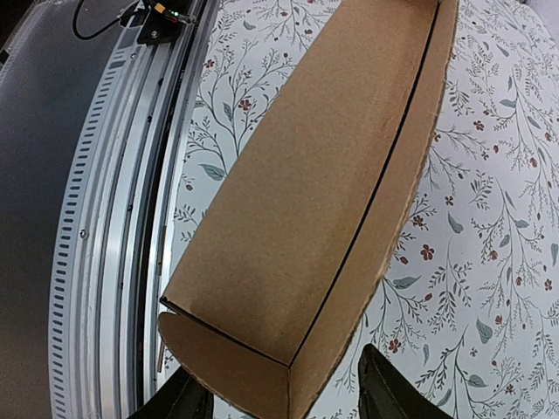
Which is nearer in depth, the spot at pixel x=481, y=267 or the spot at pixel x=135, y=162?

The spot at pixel x=481, y=267.

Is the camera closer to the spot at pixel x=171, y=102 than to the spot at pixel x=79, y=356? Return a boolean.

False

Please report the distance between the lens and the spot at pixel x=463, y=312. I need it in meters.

0.273m.

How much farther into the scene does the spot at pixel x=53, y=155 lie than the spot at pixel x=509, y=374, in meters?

0.099m.

